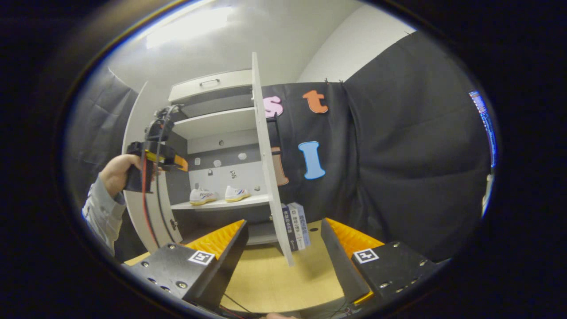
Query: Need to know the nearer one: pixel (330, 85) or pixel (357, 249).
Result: The nearer one is pixel (357, 249).
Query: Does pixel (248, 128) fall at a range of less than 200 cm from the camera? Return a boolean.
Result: True
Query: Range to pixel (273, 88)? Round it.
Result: It's roughly 119 cm from the lens.
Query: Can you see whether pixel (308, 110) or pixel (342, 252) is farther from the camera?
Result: The more distant is pixel (308, 110).
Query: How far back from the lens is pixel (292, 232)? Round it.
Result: Approximately 63 cm.
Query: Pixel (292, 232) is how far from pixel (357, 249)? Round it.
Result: Straight line: 64 cm.
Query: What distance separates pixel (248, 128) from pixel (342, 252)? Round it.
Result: The distance is about 94 cm.
